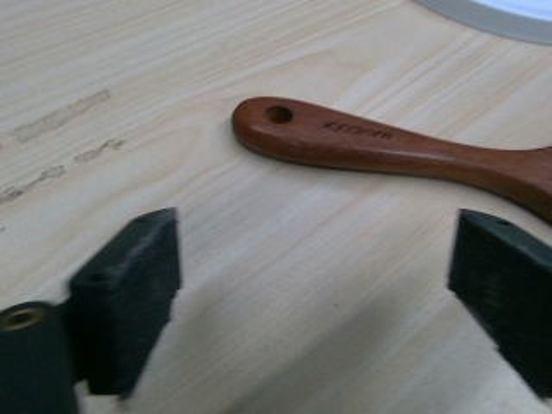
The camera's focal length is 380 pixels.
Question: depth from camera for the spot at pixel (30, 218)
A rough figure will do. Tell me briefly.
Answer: Close to 0.13 meters.

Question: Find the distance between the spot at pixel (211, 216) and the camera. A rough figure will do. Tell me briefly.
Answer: Close to 0.13 meters.

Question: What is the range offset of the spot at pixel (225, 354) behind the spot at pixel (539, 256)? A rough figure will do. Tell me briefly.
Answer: Roughly 0.04 meters.

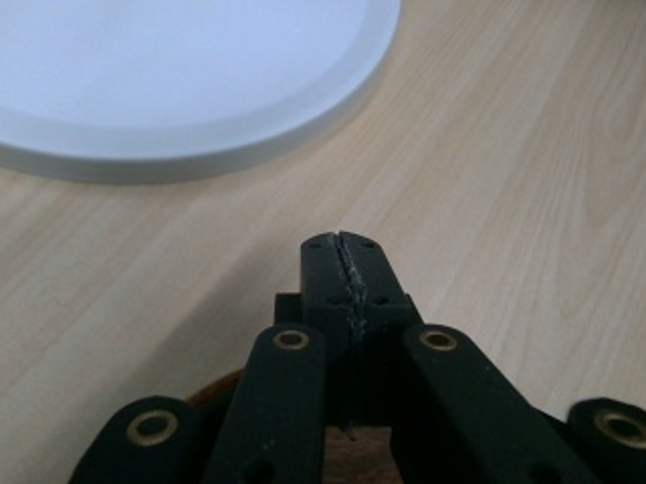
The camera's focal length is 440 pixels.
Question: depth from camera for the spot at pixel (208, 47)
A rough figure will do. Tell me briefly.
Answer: Close to 0.16 meters.

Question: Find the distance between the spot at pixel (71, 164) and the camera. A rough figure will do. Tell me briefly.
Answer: Close to 0.12 meters.

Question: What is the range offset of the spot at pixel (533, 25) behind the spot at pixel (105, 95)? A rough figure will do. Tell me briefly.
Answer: Roughly 0.08 meters.

